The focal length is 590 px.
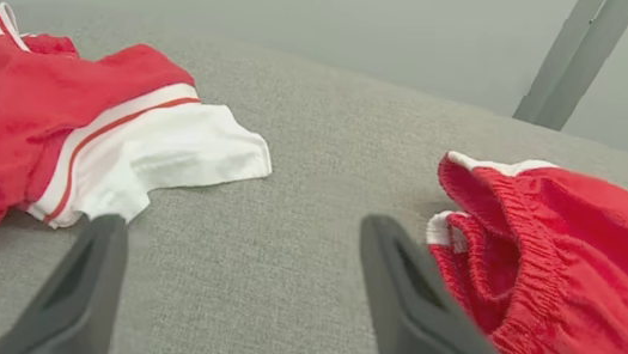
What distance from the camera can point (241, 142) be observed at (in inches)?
13.27

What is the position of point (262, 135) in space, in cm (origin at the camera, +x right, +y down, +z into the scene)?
(-3.4, -2.7, 38.0)

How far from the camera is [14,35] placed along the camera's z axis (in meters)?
0.35

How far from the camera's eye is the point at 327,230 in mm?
321

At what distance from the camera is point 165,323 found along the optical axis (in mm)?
244

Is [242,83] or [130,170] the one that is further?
[242,83]

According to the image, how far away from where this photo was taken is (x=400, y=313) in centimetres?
8.4

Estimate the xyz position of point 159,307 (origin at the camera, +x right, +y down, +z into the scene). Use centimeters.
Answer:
(-6.8, 5.8, 24.9)

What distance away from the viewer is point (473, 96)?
0.86 metres

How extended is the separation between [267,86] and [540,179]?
0.21 m

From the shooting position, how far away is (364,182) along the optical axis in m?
0.37

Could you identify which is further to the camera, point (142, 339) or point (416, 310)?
point (142, 339)

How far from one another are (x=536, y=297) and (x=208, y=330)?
14.1 cm

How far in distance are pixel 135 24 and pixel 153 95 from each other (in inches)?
7.82

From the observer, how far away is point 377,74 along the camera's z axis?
2.787 feet

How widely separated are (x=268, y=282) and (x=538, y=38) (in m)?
0.67

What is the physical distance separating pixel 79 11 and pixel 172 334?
14.83 inches

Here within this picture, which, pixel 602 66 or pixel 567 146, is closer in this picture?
pixel 567 146

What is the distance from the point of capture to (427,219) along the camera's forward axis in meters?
0.35

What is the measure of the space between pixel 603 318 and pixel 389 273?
8.27 inches

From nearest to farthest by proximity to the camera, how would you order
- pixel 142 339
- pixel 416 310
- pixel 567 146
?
pixel 416 310, pixel 142 339, pixel 567 146

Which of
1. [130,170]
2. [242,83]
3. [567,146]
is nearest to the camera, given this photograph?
[130,170]

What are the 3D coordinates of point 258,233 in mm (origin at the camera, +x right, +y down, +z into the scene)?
(-29, 30, 304)
